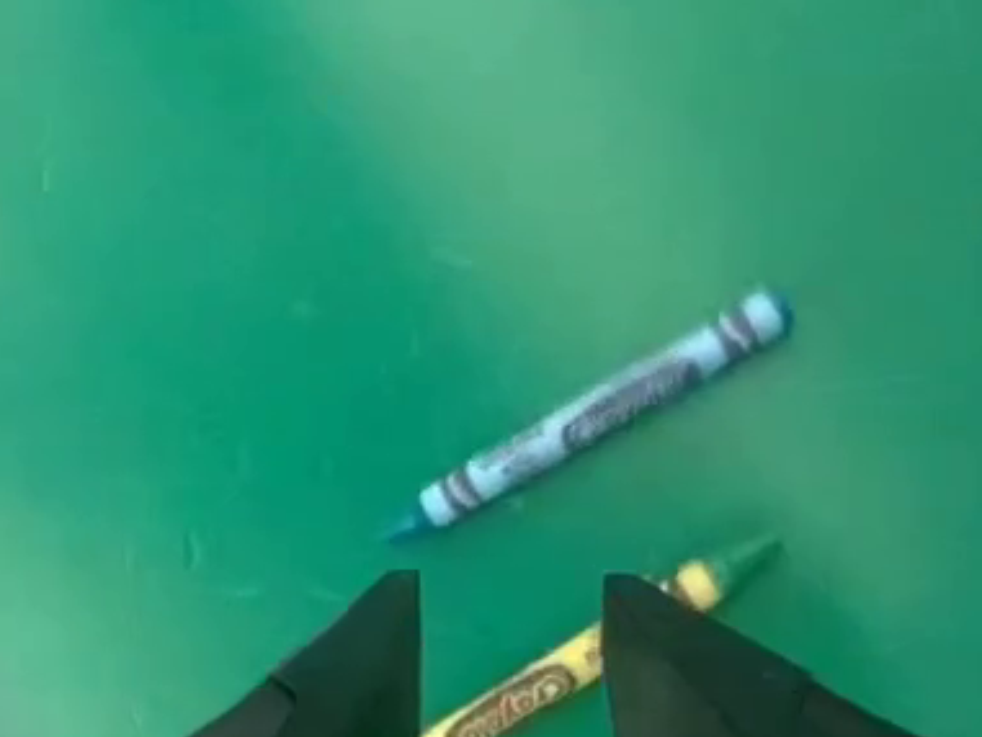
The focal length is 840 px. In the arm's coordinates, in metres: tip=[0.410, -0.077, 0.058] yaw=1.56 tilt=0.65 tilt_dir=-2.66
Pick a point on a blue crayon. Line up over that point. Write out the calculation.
Blue crayon: at (599, 411)
Spot straight below the gripper: (593, 620)
Error right in the picture ~ 0.004 m
Error up in the picture ~ 0.040 m
Picture right, in the arm's axes = (cos(yaw), sin(yaw)) = (cos(1.56), sin(1.56)) = (0.011, 1.000)
Picture up, in the arm's axes = (-sin(yaw), cos(yaw)) = (-1.000, 0.011)
Move = error right * picture right + error up * picture up = 0.004 * (0.011, 1.000) + 0.040 * (-1.000, 0.011) = (-0.040, 0.004) m
New position = tip + move = (0.410, -0.077) + (-0.040, 0.004) = (0.370, -0.073) m
Distance to move = sqrt((-0.040)**2 + 0.004**2) = 0.040 m
Lined up already (within 0.02 m)? 0.040 >= 0.02, so no
